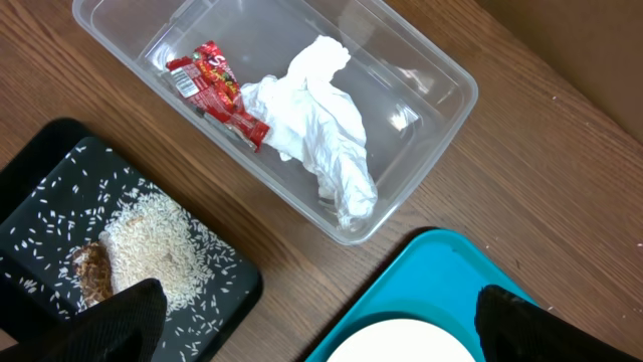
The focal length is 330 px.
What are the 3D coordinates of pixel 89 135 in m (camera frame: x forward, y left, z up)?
(0.353, 0.255, 0.052)

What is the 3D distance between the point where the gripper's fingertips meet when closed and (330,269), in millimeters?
277

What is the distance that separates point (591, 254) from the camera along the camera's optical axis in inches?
15.49

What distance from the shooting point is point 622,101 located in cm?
38.5

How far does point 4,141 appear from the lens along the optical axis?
350 mm

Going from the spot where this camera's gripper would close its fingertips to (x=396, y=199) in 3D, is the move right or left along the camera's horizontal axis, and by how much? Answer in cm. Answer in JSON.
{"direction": "right", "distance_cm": 6.3}

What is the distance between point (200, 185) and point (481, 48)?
0.381 m

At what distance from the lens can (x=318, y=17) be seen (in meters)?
0.386

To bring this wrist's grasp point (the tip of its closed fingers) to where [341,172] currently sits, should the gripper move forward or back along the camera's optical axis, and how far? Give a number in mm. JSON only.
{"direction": "forward", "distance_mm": 207}

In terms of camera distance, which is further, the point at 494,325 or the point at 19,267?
the point at 19,267

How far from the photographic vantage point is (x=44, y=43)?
14.30 inches

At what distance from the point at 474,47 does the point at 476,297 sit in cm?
30.4

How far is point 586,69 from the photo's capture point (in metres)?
0.387

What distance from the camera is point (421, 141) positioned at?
0.383 meters

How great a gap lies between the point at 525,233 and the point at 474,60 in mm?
221

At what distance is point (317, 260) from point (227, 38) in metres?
0.277

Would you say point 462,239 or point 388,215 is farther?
point 462,239

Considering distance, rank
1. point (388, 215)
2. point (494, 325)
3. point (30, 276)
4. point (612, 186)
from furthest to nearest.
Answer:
point (612, 186) → point (30, 276) → point (388, 215) → point (494, 325)

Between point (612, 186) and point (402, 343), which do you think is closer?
point (402, 343)

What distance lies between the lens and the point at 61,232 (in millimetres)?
342

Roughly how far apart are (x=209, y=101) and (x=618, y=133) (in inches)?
19.78

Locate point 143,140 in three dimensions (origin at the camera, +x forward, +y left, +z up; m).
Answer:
(0.362, 0.201, 0.047)

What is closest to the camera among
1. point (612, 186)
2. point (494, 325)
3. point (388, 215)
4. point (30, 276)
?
point (494, 325)

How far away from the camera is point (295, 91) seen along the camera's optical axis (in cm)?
34.1

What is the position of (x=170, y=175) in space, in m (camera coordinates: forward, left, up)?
(0.361, 0.169, 0.008)

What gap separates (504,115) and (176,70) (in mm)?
390

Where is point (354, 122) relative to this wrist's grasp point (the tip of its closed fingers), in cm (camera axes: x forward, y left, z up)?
(22.8, -3.2, 9.3)
